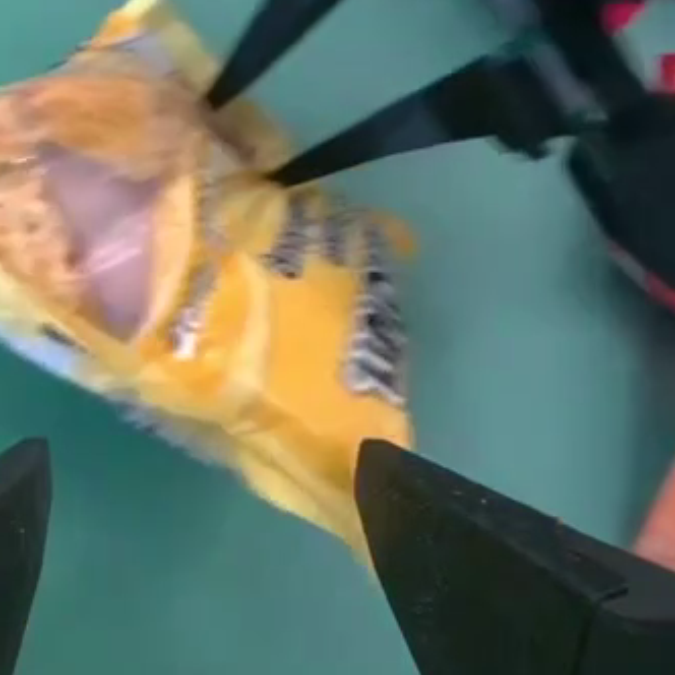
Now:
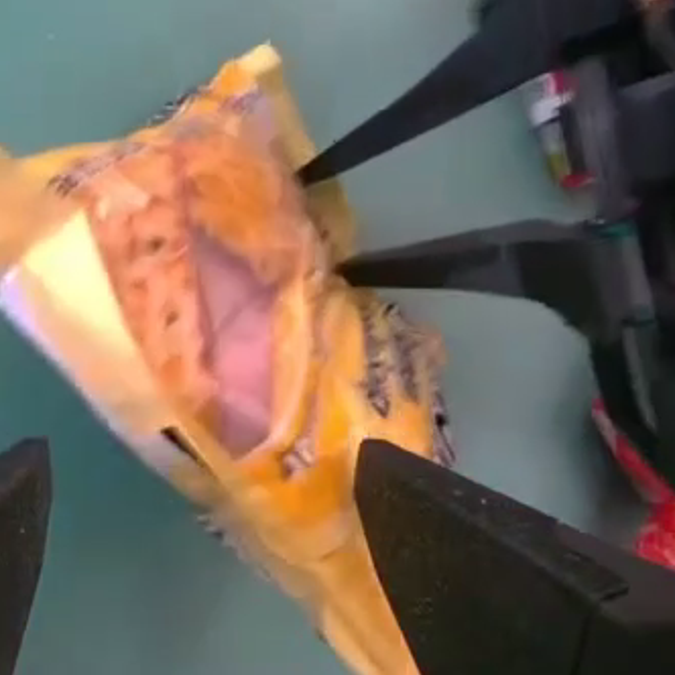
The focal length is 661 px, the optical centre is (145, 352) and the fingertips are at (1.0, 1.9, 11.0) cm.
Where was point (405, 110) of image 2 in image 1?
[283, 4]
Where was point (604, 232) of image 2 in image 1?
[513, 47]
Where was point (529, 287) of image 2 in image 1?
[451, 127]
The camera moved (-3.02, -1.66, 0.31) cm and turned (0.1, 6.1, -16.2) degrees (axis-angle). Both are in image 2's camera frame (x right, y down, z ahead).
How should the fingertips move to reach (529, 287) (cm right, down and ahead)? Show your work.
Match in image 1: (451, 127)
Lens distortion: small
With the camera's turn undone = (451, 127) rotated by (-0.1, -6.1, 16.2) degrees = (417, 219)
Shift in x = 417 - 529 = -112 px
Pixels from centre = 417 - 145 = 272 px
Depth = (focal length * move right - pixels from centre * move ahead) / shift = (661 * (-3.02) - 272 * 0.31) / (-112) = (-1996.22 - 84.32) / (-112) = -2080.54 / (-112) = 18.6 cm
Right of the camera = (x - centre x) * depth / focal length = (529 - 145) * 18.6 / 661 = 10.8 cm
Down from the camera = (y - centre y) * depth / focal length = (287 - 352) * 18.6 / 661 = -1.8 cm
Offset = (right, down, depth) - fingertips = (10.8, -1.8, 18.6) - (1.0, 1.9, 11.0) = (9.8, -3.7, 7.6) cm
Would the fingertips close on that exact spot? no
